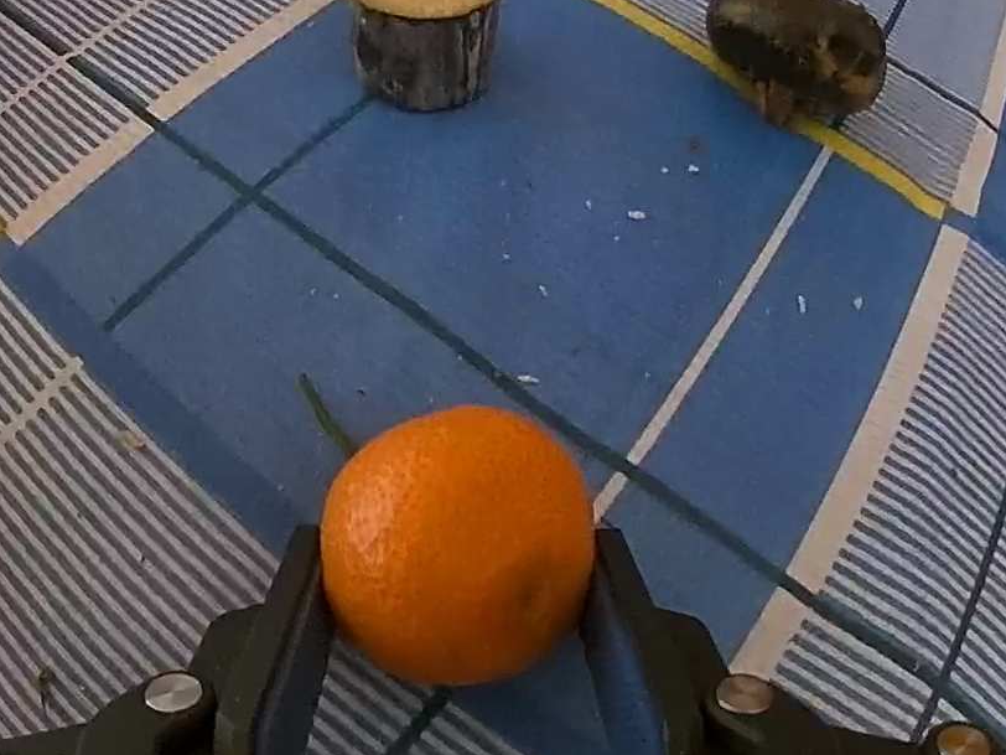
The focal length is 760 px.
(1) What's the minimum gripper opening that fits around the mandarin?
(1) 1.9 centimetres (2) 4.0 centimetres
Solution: 2
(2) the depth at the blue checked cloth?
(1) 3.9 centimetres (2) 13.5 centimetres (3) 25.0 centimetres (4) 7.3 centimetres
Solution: 2
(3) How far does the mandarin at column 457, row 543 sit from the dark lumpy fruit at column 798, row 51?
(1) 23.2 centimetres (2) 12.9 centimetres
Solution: 2
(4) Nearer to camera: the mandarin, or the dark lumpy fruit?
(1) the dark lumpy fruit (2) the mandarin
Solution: 2
